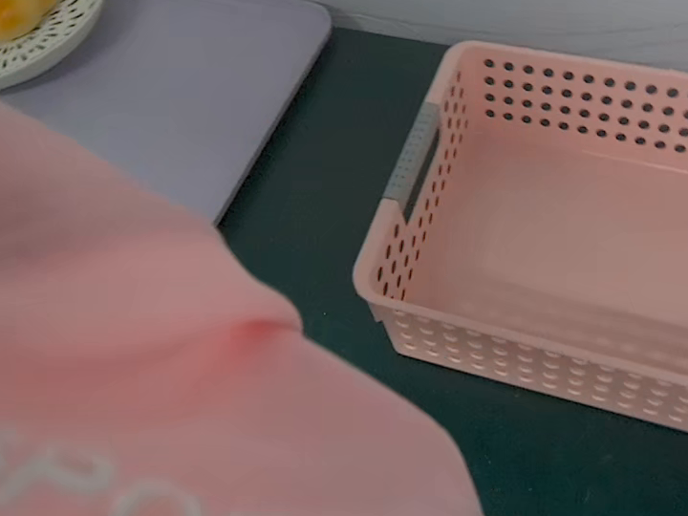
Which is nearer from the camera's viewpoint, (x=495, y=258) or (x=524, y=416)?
(x=524, y=416)

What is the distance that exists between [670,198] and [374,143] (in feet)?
0.806

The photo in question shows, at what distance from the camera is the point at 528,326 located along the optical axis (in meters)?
0.425

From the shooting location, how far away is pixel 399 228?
41.0 centimetres

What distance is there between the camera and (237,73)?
2.040 feet

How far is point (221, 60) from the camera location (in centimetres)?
63.6

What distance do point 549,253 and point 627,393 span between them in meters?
0.121

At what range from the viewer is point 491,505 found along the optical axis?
0.381m

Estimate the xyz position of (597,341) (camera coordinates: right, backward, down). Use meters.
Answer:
(0.170, -0.409, 0.052)

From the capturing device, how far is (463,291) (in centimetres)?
44.9

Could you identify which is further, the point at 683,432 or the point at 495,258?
the point at 495,258

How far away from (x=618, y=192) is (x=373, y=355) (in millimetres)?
219

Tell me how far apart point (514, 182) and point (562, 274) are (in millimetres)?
85

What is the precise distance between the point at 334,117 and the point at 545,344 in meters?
0.301

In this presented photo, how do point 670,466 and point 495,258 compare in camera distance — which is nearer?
point 670,466

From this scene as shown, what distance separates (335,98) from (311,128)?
0.039 m

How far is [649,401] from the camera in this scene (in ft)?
1.164

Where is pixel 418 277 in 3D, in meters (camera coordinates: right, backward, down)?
(0.056, -0.450, 0.012)

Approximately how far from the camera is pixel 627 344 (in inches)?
15.89

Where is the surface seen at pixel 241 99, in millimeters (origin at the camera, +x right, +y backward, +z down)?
(-87, -600, -136)

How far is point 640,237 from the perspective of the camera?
0.442 metres
